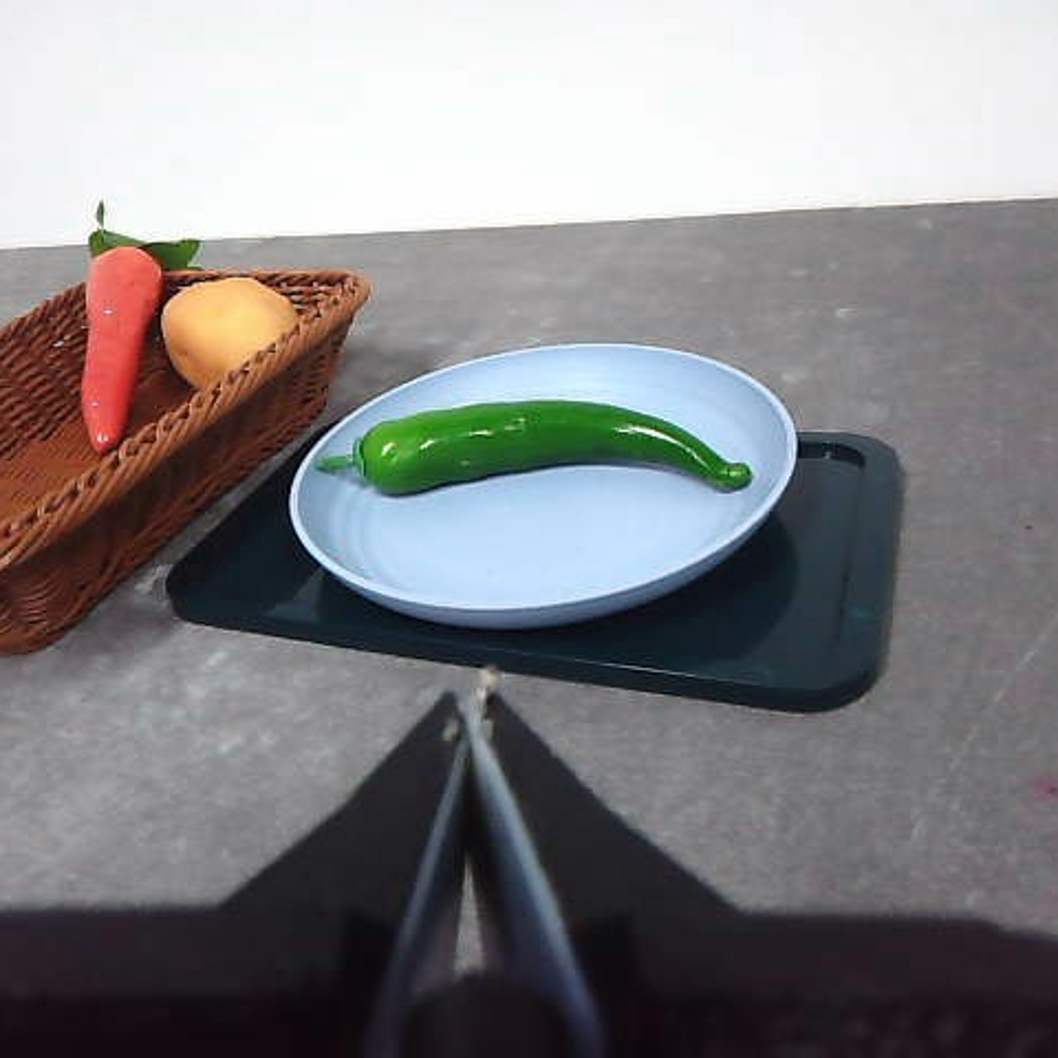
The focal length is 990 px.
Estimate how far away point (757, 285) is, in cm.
59.0
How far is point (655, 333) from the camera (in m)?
0.553
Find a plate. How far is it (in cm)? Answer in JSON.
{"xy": [556, 545], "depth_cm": 38.2}
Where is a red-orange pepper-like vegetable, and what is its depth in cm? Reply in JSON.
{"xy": [126, 276], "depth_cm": 53.7}
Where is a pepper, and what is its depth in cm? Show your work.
Pixel: (415, 452)
Edges: (353, 448), (703, 444)
Size in pixels = √((703 − 353)² + (448 − 444)²) = 350 px
True size ≈ 14.5 cm
Depth = focal length × true size / size in pixels = 990 × 14.5 / 350 = 41.0 cm
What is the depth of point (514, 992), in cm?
9.8
